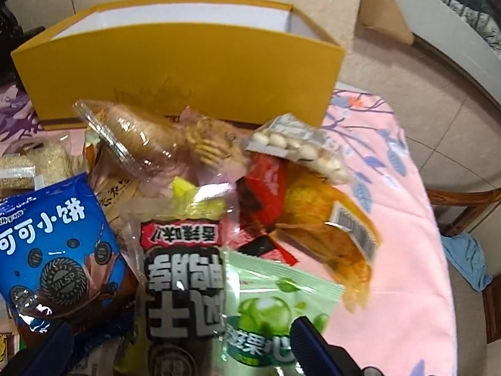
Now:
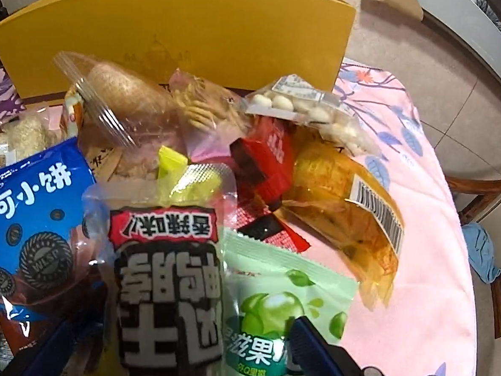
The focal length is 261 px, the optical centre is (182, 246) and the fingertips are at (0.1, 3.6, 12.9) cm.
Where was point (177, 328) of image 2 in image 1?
[189, 309]
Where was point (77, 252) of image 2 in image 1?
[91, 275]
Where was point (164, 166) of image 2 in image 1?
[178, 191]
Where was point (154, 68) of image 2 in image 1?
[167, 99]
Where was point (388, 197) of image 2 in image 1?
[364, 218]
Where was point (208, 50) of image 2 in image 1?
[215, 88]
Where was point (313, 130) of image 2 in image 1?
[302, 166]
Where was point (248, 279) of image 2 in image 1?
[244, 286]
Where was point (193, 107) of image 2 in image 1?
[202, 145]
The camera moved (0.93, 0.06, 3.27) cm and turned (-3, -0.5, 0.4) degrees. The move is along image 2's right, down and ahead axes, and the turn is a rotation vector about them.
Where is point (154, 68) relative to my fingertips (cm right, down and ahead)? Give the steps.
In image 1: (167, 99)
Lens distortion: too large to triangulate
Estimated depth ≈ 18.6 cm
Right of the camera ≈ -2.4 cm
Down from the camera ≈ -15.3 cm
Offset = (right, down, depth) - fingertips = (-2.4, -15.3, 18.6) - (0.1, 3.6, 12.9) = (-2.5, -18.9, 5.7) cm
Would closing now pinch that exact spot? no
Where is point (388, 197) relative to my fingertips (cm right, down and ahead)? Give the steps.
In image 1: (364, 218)
Lens distortion: too large to triangulate
Estimated depth ≈ 12.0 cm
Right of the camera ≈ 12.5 cm
Down from the camera ≈ -3.0 cm
Offset = (right, down, depth) - fingertips = (12.5, -3.0, 12.0) - (0.1, 3.6, 12.9) = (12.4, -6.6, -0.9) cm
Would closing now pinch that exact spot? no
